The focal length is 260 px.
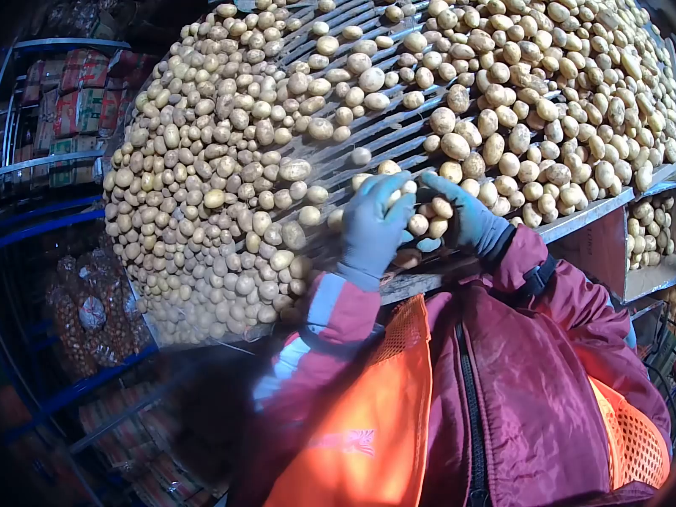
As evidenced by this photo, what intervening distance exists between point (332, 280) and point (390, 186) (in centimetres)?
13.9

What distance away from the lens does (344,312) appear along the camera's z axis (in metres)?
0.311

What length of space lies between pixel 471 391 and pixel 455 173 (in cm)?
36.8

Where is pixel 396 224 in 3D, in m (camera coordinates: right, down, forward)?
(0.073, -0.036, 0.319)

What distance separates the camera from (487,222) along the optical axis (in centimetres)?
31.8

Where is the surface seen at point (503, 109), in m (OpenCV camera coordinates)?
(0.300, -0.260, 0.349)

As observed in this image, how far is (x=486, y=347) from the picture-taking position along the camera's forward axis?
18.5 cm

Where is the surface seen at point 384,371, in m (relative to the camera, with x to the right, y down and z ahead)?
(0.046, 0.120, 0.242)

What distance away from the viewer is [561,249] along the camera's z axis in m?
0.756

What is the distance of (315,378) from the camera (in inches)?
12.67

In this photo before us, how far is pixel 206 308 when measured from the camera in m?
0.682

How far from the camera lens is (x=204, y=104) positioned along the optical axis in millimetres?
484

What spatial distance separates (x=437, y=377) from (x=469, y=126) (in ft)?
1.353

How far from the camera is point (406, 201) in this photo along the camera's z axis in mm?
331

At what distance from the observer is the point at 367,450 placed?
15.7cm

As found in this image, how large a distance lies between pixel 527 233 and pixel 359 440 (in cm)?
31.5

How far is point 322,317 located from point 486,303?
19.8cm
